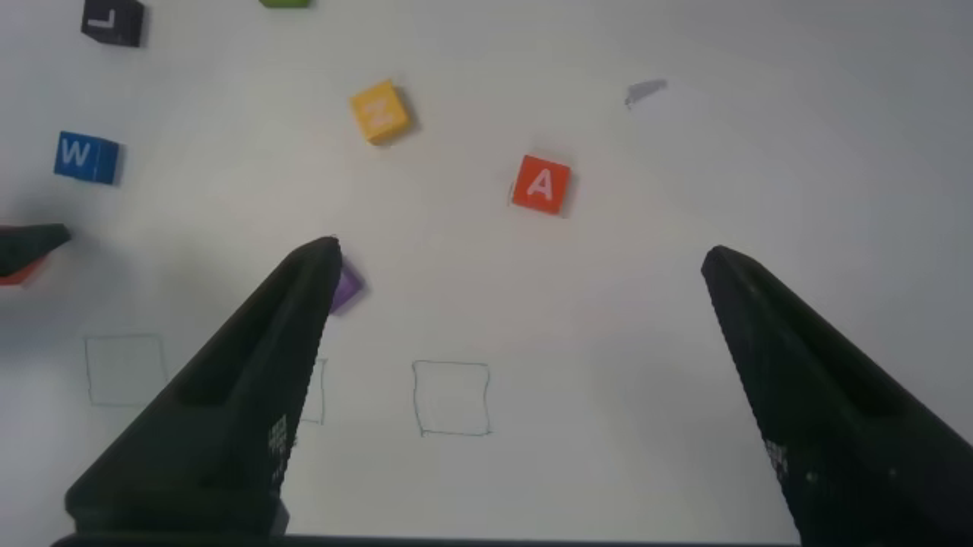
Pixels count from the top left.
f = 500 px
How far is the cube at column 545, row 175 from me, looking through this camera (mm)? 304
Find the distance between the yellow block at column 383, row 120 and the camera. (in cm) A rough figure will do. 31
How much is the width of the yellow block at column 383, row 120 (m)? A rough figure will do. 0.03
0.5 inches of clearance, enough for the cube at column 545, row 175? no
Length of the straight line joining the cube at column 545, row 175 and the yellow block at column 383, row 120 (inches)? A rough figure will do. 4
